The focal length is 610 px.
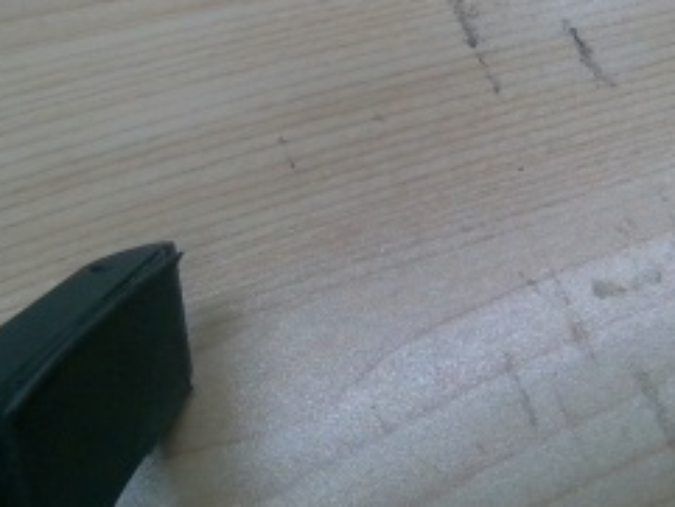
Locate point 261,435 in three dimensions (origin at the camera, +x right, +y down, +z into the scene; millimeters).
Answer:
(-11, 28, 96)

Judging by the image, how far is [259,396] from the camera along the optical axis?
99 mm

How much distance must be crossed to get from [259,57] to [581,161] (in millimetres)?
68

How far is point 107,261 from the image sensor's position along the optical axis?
0.270ft

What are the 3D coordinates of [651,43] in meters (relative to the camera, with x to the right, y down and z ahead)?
(0.065, -0.044, 0.117)

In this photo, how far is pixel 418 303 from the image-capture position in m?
0.10

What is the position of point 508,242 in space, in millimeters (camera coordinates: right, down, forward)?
(30, -2, 104)

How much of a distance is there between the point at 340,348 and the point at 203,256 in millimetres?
30

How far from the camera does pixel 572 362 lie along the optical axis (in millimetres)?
94

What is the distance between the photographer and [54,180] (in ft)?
0.40

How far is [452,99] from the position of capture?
0.384 feet

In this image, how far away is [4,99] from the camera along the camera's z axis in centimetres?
13.0

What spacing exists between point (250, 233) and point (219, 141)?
0.02 metres

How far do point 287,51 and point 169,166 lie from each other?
0.03 metres

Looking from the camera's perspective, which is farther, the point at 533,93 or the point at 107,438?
the point at 533,93

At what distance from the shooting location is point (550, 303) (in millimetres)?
98

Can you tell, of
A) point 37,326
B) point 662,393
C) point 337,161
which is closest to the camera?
point 37,326

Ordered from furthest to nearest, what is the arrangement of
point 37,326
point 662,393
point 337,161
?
1. point 337,161
2. point 662,393
3. point 37,326

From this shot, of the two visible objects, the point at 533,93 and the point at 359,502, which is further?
the point at 533,93

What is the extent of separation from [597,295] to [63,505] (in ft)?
0.26

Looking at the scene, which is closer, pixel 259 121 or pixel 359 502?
pixel 359 502

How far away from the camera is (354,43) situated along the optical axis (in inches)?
4.94

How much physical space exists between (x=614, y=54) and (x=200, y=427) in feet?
0.34
